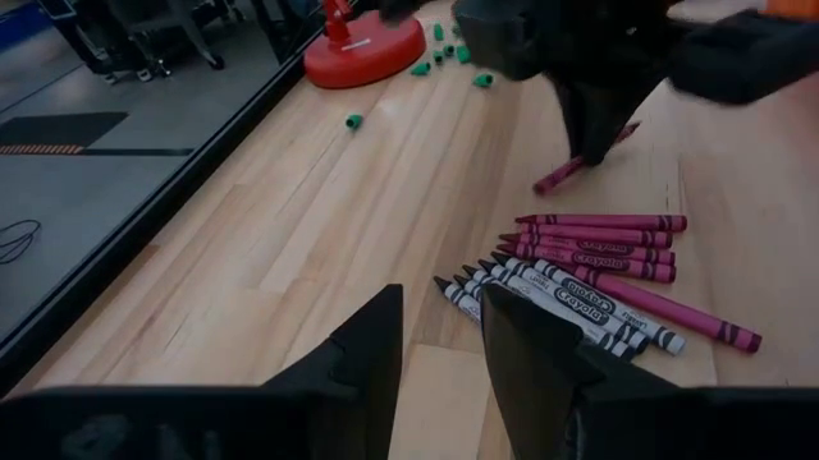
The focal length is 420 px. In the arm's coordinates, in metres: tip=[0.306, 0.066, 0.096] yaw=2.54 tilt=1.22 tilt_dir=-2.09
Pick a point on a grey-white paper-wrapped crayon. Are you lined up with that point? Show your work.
Grey-white paper-wrapped crayon: pixel (667, 339)
Where the gripper would land if it went straight down: (489, 454)
Offset right in the picture: about 0.086 m
Offset up in the picture: about 0.039 m
Picture right, in the arm's axes = (cos(yaw), sin(yaw)) = (cos(2.54), sin(2.54)) = (-0.824, 0.566)
Picture up, in the arm's axes = (-sin(yaw), cos(yaw)) = (-0.566, -0.824)
Move = offset right * picture right + offset up * picture up = 0.086 * (-0.824, 0.566) + 0.039 * (-0.566, -0.824) = (-0.093, 0.017) m
New position = tip + move = (0.306, 0.066) + (-0.093, 0.017) = (0.213, 0.083) m
Distance to move = sqrt((-0.093)^2 + 0.017^2) = 0.095 m
Lined up (within 0.02 m)? 0.095 >= 0.02, so no
